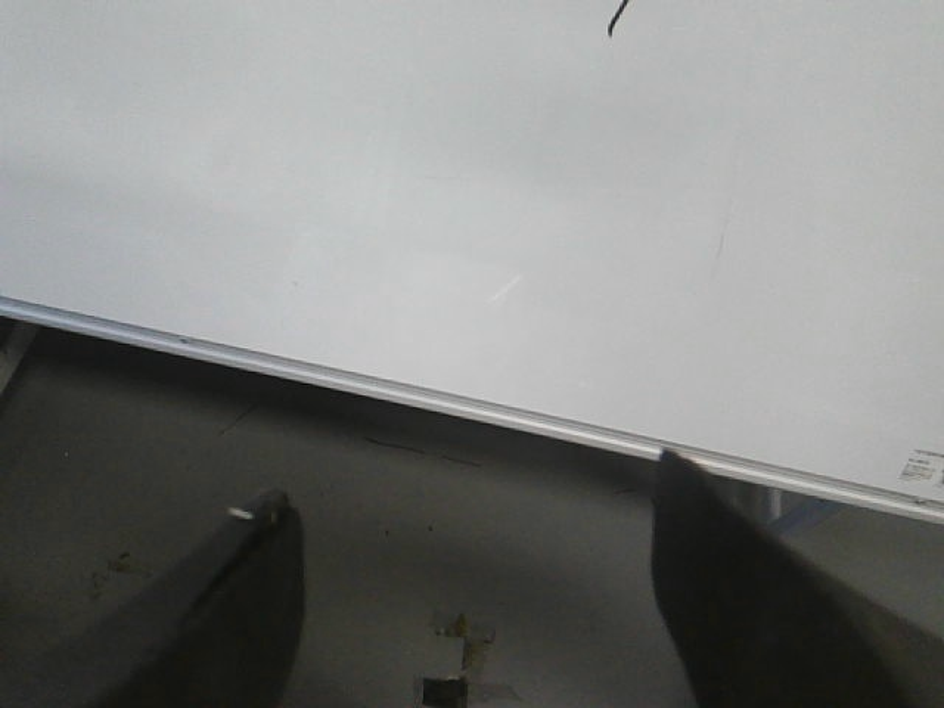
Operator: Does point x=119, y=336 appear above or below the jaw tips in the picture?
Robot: above
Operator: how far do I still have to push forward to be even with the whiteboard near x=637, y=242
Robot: 0.326 m
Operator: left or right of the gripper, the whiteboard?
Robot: right
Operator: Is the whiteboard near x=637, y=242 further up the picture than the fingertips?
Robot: yes
